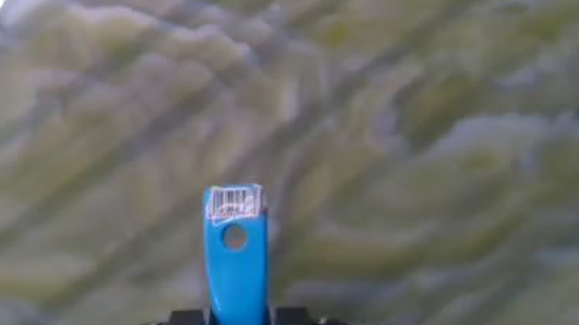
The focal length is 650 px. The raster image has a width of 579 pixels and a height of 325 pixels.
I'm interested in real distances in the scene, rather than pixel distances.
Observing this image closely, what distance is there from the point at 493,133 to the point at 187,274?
15.8 centimetres

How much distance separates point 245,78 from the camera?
306 millimetres

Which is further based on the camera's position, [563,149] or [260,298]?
[563,149]

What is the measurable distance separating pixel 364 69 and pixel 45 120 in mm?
152

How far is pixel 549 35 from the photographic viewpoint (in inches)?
12.74

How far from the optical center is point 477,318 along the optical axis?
30.0cm

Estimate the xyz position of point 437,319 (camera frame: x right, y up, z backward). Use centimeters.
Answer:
(6.6, -7.0, -29.8)

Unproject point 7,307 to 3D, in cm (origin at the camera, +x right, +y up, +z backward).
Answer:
(-12.3, -6.3, -27.9)

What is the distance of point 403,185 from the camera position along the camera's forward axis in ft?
1.002

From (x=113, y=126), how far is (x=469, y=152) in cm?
16.7

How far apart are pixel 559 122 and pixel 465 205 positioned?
62 millimetres

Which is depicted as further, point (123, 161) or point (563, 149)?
point (563, 149)

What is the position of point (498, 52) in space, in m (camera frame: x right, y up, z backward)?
(0.101, 0.054, -0.320)

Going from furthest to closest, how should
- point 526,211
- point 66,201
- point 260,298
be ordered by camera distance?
1. point 526,211
2. point 66,201
3. point 260,298

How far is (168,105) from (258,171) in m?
0.053

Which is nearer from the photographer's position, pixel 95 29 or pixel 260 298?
pixel 260 298

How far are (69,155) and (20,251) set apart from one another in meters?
0.047

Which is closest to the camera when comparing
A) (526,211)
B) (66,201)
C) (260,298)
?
(260,298)

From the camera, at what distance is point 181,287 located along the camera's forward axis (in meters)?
0.288

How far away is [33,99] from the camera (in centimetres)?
29.4

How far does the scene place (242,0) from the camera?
1.021ft

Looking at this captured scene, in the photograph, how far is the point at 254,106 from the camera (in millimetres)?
304

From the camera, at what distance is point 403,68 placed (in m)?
0.314
